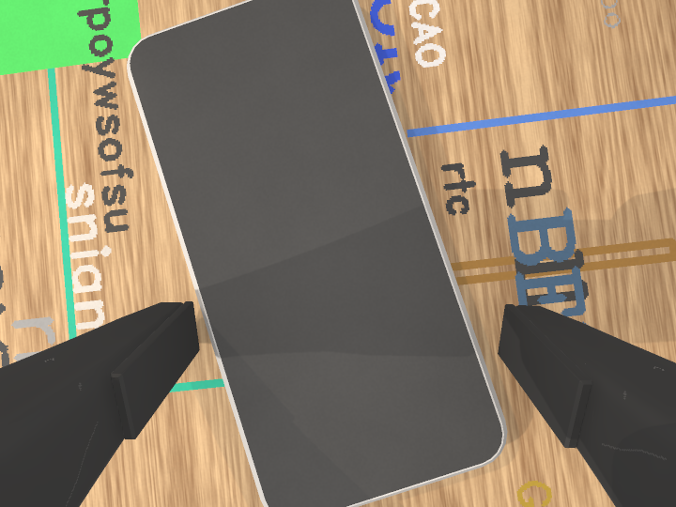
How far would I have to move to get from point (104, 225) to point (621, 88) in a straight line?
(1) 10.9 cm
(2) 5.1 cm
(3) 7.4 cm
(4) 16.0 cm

(4)

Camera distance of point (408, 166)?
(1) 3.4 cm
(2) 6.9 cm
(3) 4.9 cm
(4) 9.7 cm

(4)

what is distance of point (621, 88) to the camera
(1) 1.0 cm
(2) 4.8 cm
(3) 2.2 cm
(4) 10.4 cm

(4)

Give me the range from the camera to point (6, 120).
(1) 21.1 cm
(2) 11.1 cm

(2)

